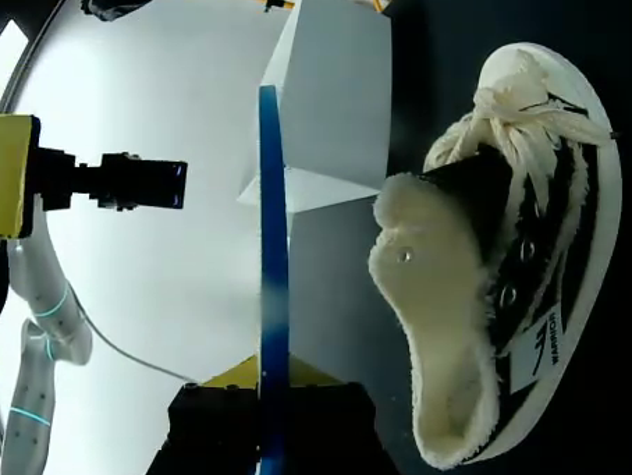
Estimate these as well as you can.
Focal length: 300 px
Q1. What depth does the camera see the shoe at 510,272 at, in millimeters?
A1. 87

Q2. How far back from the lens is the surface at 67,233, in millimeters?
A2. 1139

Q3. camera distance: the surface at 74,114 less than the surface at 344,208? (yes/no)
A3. No.

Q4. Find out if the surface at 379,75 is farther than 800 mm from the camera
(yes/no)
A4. No.

